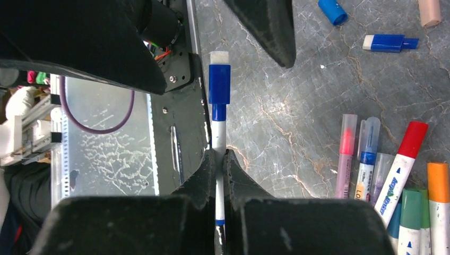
the green cap at (411, 203) compared to the thin white pen barrel at (217, 125), nearer ... the thin white pen barrel
the beige cap at (432, 11) z distance from camera ... 18.9 centimetres
the green cap at (411, 203) end-to-end length ... 3.2 centimetres
the blue cap at (333, 10) depth estimate ... 22.9 centimetres
